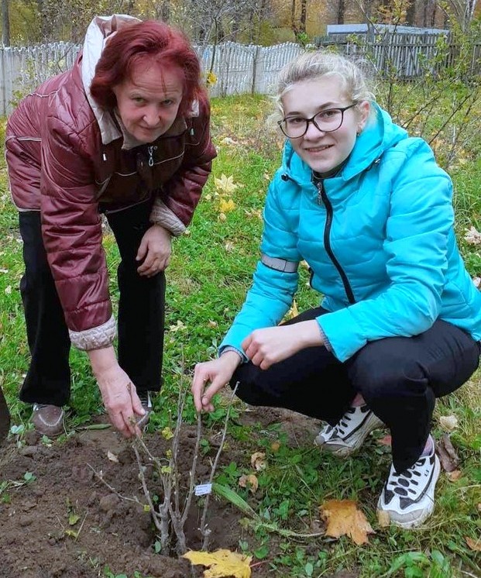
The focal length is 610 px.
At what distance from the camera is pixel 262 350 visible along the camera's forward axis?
1.85 meters

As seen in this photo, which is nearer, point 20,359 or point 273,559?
point 273,559

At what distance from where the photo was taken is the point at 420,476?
2049mm

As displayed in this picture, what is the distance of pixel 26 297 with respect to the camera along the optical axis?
2320 millimetres

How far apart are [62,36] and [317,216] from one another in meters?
10.5

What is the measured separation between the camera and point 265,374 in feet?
6.93

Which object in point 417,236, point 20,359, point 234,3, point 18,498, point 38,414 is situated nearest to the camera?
point 417,236

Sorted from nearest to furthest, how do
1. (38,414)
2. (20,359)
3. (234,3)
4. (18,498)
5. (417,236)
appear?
(417,236), (18,498), (38,414), (20,359), (234,3)

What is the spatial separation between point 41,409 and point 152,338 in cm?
54

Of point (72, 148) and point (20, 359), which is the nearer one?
point (72, 148)

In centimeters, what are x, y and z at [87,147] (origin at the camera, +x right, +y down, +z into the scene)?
(-47, -43, 187)

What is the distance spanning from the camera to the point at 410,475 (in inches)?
80.8

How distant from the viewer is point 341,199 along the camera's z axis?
194 centimetres

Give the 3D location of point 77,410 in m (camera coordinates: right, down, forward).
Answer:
(-0.71, 0.53, 2.66)

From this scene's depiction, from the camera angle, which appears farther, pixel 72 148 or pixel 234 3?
pixel 234 3

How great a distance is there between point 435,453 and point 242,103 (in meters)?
11.1

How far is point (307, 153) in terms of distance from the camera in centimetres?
192

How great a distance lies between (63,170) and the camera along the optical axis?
1.89 meters

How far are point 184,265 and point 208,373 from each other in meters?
2.10

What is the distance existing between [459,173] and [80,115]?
425cm

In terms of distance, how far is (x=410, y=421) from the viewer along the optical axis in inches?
73.5

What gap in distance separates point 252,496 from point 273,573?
0.35 meters

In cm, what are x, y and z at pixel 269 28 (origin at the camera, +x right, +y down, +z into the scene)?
(135, -1191, 2802)
